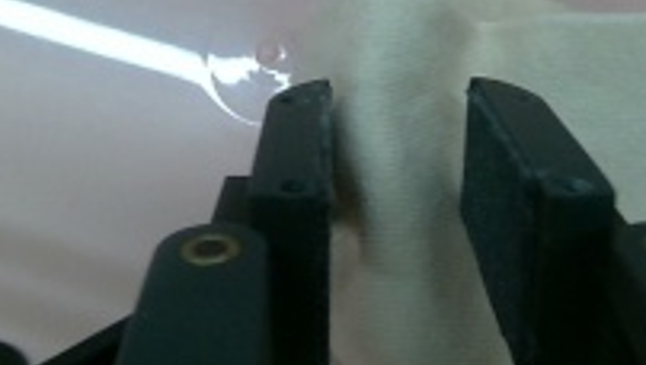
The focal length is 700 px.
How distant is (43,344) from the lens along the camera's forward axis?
5.23 inches

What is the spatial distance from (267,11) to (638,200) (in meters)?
0.07

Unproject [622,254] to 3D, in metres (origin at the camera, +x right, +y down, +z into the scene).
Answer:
(0.030, 0.007, 0.070)

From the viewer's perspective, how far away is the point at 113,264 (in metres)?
0.13

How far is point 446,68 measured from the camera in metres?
0.10

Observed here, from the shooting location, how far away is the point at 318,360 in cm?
7.8

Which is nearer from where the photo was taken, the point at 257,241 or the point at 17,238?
the point at 257,241

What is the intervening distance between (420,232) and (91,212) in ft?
0.23

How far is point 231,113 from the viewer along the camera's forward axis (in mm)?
134

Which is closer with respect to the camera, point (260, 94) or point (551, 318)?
point (551, 318)

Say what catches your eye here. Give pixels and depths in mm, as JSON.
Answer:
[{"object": "cream cloth", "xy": [561, 62], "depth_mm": 110}]

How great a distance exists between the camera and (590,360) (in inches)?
3.06

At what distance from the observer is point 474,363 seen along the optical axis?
0.10 m

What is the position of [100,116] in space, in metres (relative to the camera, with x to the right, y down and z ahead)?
(-0.043, -0.013, 0.136)

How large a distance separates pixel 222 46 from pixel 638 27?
75 millimetres

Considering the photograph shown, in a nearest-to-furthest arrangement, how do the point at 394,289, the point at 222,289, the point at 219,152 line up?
the point at 222,289, the point at 394,289, the point at 219,152

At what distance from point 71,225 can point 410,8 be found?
7.8cm

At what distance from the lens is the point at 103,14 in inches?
5.41
